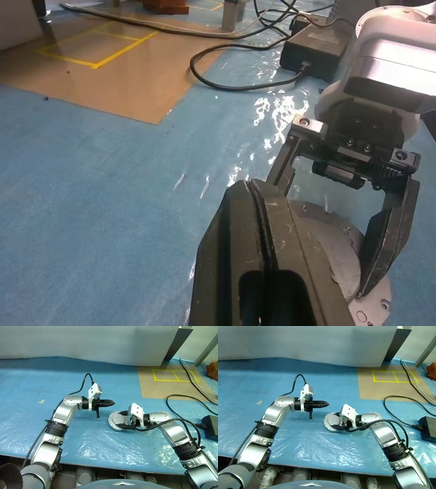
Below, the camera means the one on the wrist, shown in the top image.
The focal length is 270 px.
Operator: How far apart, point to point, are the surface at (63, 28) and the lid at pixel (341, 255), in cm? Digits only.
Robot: 64.9
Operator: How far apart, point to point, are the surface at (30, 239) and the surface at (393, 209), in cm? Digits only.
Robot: 23.9
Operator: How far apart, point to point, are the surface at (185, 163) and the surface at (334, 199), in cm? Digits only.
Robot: 14.8
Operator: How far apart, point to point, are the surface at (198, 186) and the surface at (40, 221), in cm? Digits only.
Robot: 12.9
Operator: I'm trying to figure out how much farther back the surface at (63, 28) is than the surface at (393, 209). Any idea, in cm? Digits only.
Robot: 39.3
